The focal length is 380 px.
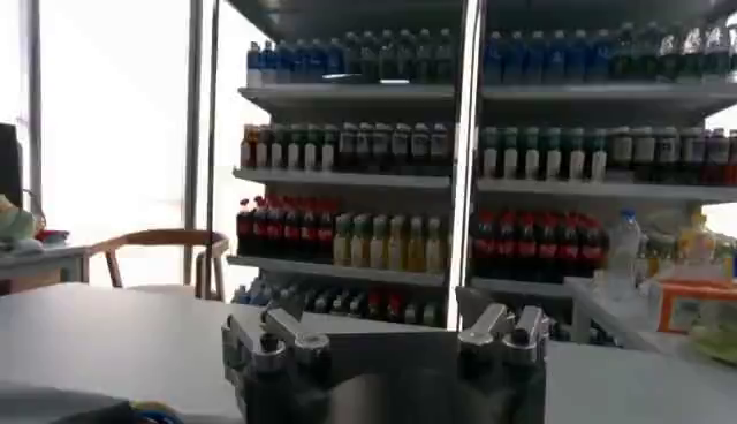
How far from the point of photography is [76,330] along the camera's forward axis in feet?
1.937

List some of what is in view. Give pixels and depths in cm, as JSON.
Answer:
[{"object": "bench", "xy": [116, 335], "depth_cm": 57.8}]

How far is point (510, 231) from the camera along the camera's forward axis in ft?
4.489

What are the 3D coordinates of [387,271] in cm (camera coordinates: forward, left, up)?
(143.0, -5.4, -19.4)

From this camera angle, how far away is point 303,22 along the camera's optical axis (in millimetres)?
1725

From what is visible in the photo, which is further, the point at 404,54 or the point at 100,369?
the point at 404,54

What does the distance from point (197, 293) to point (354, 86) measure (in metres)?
1.096

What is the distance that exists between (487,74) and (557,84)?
25.2 cm

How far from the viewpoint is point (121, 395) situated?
0.420 meters

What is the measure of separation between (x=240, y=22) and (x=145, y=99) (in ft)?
2.526

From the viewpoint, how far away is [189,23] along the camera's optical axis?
225.1cm

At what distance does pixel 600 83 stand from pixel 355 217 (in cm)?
101.6

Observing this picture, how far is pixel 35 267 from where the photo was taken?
3.827ft

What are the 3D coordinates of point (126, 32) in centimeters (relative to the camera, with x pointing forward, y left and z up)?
(233.2, 152.6, 115.0)

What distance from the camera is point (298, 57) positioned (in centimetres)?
156.2

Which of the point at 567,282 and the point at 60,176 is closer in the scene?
the point at 567,282

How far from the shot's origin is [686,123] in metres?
1.531

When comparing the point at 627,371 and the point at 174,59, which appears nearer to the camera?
the point at 627,371
